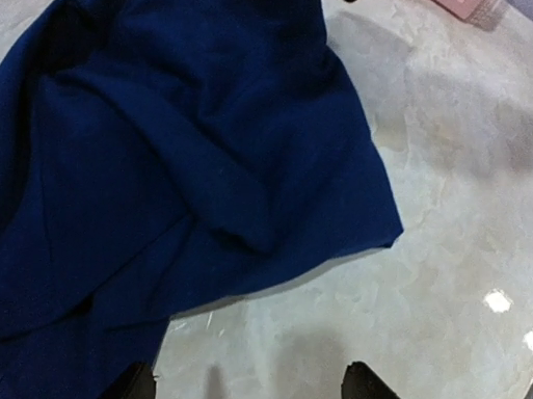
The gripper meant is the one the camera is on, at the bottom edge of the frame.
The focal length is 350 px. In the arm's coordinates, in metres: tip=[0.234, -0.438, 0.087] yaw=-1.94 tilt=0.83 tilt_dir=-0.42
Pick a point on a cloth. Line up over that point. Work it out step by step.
Cloth: pixel (164, 155)
Spot straight below the gripper: (238, 363)
Gap right in the image ≈ -0.039 m
Gap up in the image ≈ 0.101 m
Image right, in the arm's axes = (cos(yaw), sin(yaw)) = (cos(-1.94), sin(-1.94)) = (-0.361, -0.933)
Image up, in the arm's axes = (-sin(yaw), cos(yaw)) = (0.933, -0.361)
Move = gap right · image right + gap up · image up = -0.039 · (-0.361, -0.933) + 0.101 · (0.933, -0.361) = (0.108, 0.000) m
New position = tip + move = (0.234, -0.438) + (0.108, 0.000) = (0.342, -0.438) m
Length of the move = √(0.108² + 0.000²) = 0.108 m
Already lined up (within 0.02 m)? 0.108 ≥ 0.02, so no
